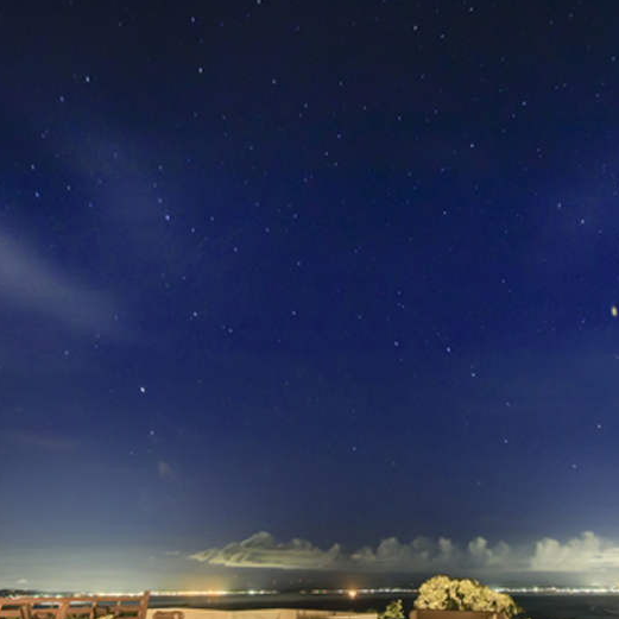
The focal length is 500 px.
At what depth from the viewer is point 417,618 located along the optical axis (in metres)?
2.31

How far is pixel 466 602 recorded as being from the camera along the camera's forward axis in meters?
6.38

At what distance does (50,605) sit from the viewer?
950cm

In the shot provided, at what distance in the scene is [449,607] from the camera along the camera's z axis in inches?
258

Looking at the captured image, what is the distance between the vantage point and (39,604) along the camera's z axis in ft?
31.0

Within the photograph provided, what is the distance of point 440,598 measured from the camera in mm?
6603

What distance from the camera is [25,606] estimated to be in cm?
671
